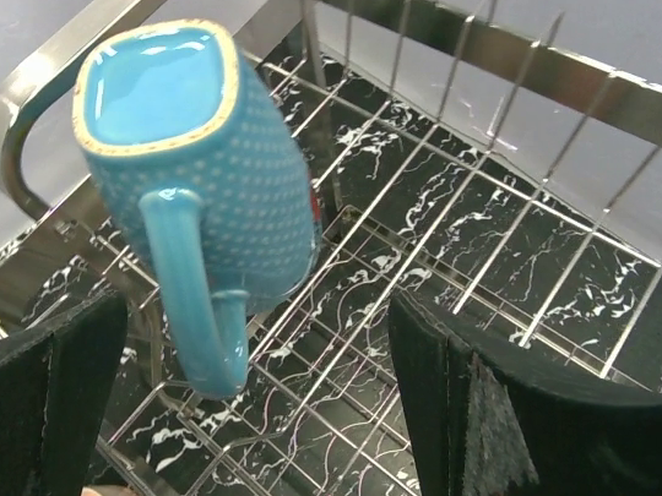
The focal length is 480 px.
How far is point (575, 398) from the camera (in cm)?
6.1
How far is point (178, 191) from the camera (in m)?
0.136
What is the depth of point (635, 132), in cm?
21.9
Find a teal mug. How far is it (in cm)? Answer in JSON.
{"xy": [197, 165], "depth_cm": 13.4}
